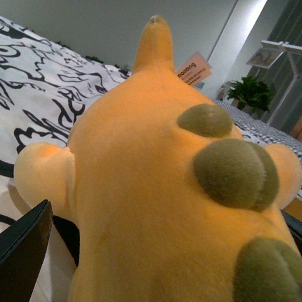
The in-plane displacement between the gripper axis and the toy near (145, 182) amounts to 0.4 cm to the left and 2.3 cm up.
